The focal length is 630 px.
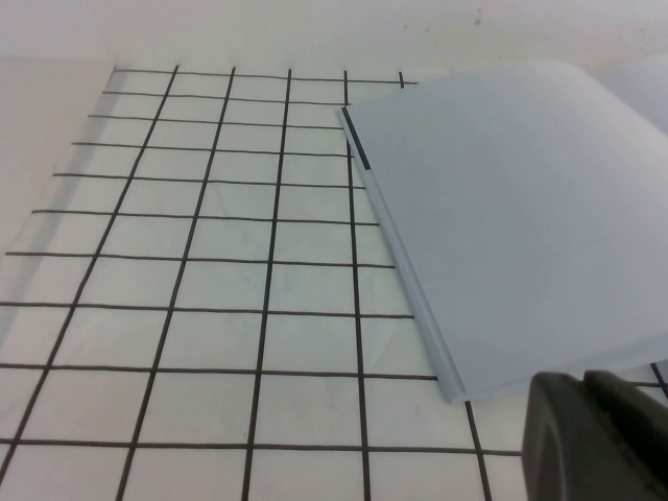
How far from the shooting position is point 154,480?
28.0cm

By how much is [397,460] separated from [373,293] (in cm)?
11.1

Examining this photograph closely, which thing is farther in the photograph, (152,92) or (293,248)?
(152,92)

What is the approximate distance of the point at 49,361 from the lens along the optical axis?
328 mm

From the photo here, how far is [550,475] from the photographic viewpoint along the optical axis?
95 millimetres

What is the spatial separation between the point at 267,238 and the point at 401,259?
89mm

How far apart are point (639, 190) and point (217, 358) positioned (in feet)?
0.951

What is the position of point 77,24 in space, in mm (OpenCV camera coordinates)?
(-231, -214, 581)

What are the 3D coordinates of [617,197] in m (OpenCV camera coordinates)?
(0.186, -0.040, 0.412)

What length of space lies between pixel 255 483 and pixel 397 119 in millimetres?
339

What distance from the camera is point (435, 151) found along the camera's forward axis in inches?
18.96

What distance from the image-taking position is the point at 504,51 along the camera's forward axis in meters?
0.601

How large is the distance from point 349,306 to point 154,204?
16.3cm

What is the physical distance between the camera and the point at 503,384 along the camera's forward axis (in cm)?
32.4

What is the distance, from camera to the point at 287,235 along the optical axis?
1.366 feet

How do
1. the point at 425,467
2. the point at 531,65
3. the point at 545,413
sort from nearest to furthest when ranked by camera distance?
the point at 545,413 < the point at 425,467 < the point at 531,65

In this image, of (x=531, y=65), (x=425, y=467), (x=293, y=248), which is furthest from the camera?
(x=531, y=65)

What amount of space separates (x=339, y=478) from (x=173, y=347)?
0.116 meters

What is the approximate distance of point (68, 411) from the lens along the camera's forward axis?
1.002ft

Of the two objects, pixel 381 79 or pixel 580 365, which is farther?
pixel 381 79

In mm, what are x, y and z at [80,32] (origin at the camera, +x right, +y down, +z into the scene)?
(-230, -209, 586)

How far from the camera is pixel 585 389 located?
0.102 metres

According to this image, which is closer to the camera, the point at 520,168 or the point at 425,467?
the point at 425,467
